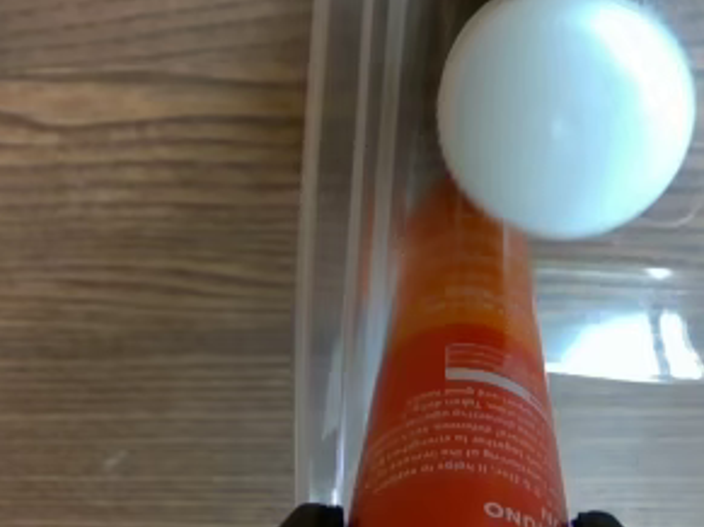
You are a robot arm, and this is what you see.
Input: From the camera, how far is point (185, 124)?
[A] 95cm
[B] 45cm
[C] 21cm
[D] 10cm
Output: [C] 21cm
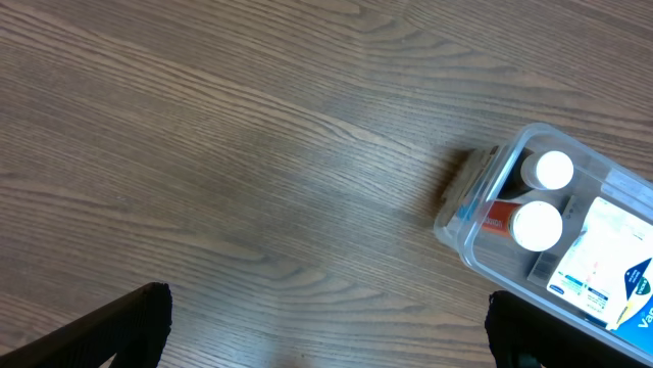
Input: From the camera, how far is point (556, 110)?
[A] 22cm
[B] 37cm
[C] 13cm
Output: [B] 37cm
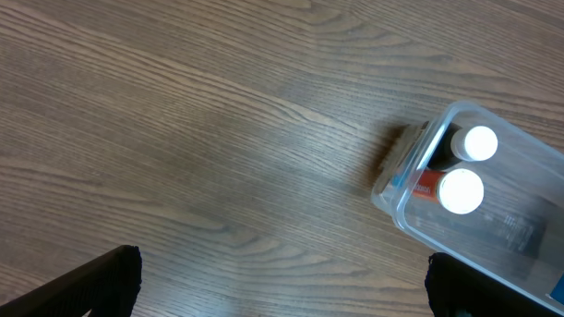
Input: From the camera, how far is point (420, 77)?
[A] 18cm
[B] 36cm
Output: [B] 36cm
